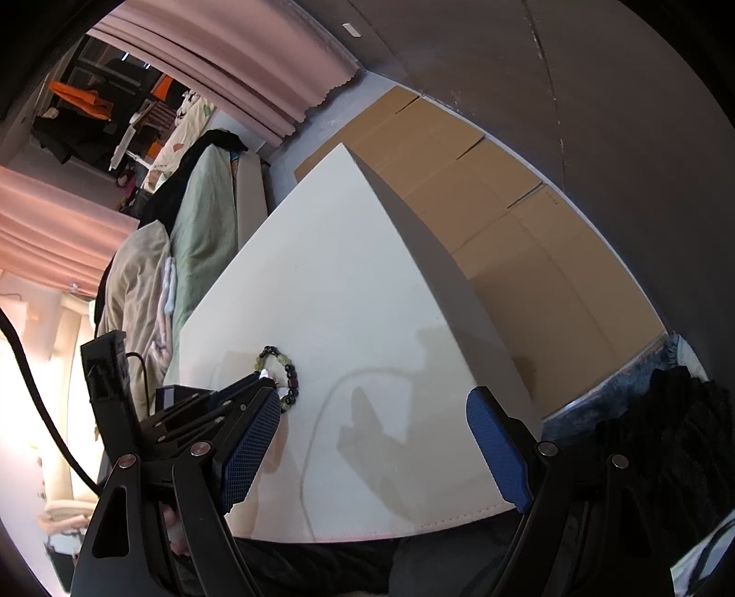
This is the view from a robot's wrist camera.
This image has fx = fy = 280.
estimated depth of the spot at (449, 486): 5.2in
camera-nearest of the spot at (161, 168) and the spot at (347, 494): the spot at (347, 494)
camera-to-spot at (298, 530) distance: 7.2in
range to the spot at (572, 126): 11.9in
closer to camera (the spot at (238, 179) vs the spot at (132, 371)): the spot at (132, 371)
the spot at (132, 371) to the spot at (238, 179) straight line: 35.3in
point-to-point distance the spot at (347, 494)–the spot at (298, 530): 2.9in
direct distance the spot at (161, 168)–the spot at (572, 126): 78.0in
